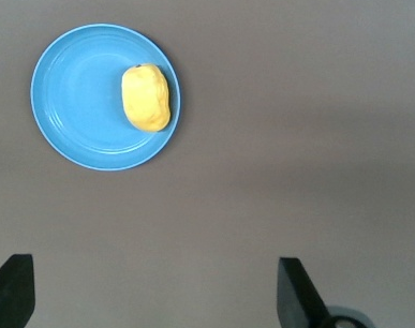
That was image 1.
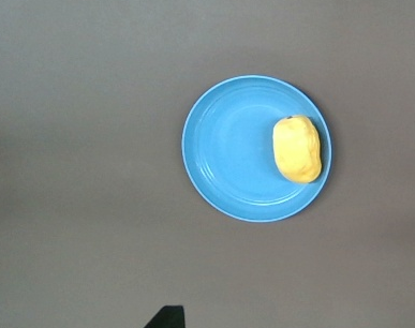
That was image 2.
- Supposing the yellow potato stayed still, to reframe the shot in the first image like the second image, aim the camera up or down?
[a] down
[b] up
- b
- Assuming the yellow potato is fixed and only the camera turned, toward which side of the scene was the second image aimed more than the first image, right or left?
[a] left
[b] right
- a
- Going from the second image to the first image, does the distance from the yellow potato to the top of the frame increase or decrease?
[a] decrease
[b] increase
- a
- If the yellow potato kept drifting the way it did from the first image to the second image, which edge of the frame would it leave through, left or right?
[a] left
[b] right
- b
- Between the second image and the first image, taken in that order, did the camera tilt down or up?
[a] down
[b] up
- a
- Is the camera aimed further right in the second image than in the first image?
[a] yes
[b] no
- b
